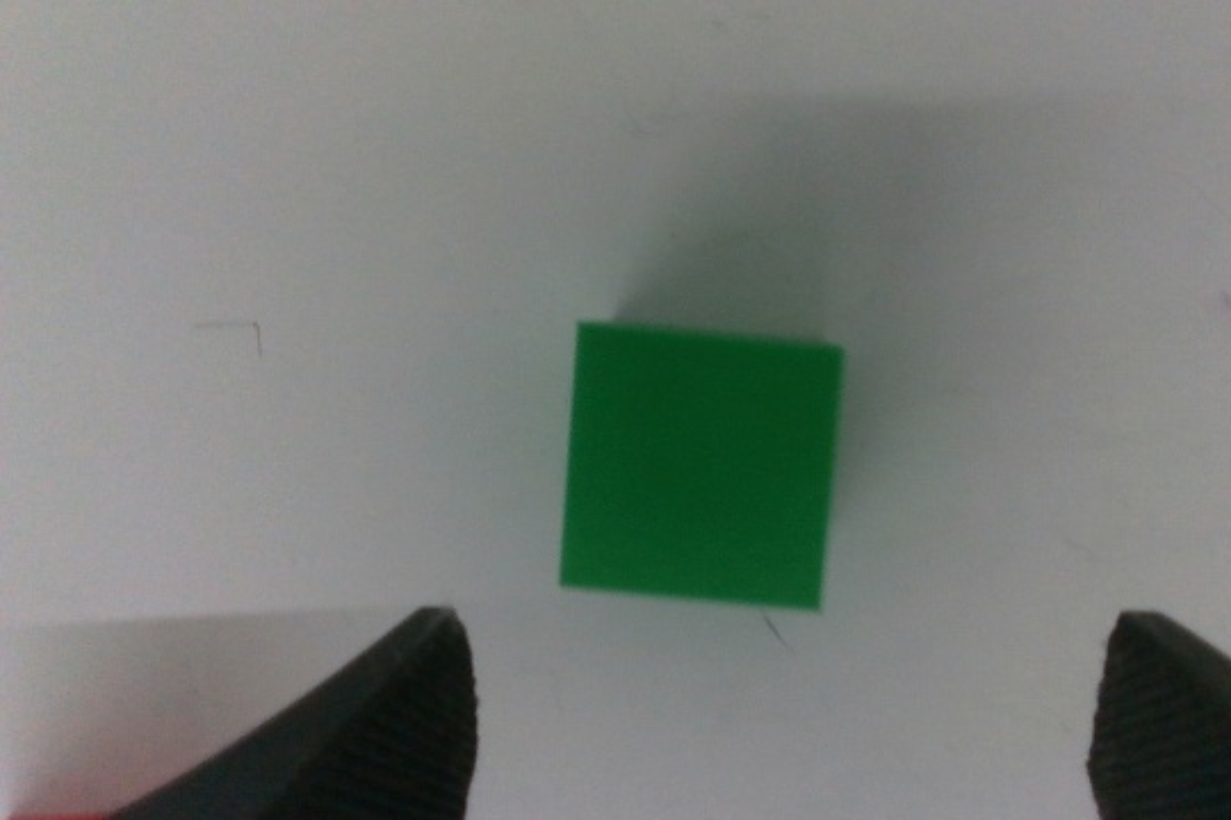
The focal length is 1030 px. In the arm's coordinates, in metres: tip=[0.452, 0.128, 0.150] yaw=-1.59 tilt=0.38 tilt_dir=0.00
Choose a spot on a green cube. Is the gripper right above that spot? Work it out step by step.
Green cube: pixel (700, 454)
Where the gripper would land: (764, 596)
Gap right in the image ≈ -0.011 m
Gap up in the image ≈ 0.026 m
Image right, in the arm's axes = (cos(yaw), sin(yaw)) = (cos(-1.59), sin(-1.59)) = (-0.019, -1.000)
Image up, in the arm's axes = (-sin(yaw), cos(yaw)) = (1.000, -0.019)
Move = gap right × image right + gap up × image up = -0.011 × (-0.019, -1.000) + 0.026 × (1.000, -0.019) = (0.026, 0.011) m
Goal = tip + move = (0.452, 0.128) + (0.026, 0.011) = (0.478, 0.139) m
Distance to move = √(0.026² + 0.011²) = 0.028 m
Lined up (within 0.02 m)? 0.028 ≥ 0.02, so no
